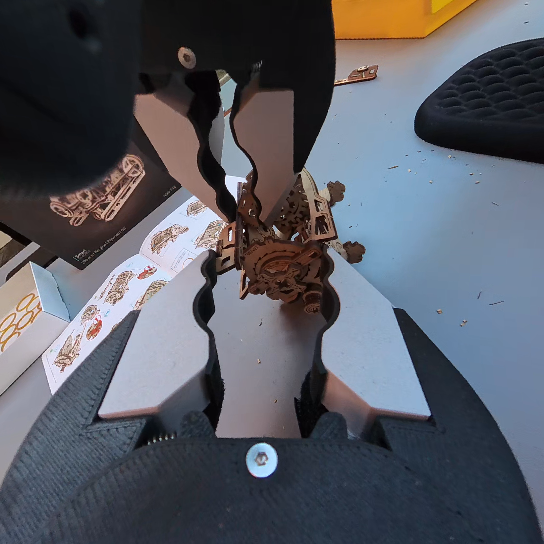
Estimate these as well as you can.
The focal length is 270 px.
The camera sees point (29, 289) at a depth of 40.0 cm.
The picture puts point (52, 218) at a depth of 32.8 cm.
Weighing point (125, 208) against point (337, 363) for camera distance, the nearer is point (337, 363).
